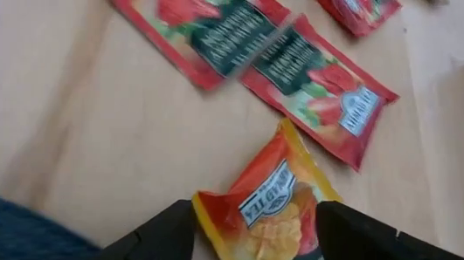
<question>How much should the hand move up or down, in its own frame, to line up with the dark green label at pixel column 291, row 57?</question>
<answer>up by 5.3cm</answer>
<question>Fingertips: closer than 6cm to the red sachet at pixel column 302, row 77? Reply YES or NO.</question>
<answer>NO</answer>
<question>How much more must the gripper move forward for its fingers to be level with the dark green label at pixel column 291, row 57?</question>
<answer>6.4cm</answer>
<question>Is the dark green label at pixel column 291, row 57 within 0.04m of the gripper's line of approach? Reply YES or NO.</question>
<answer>NO</answer>
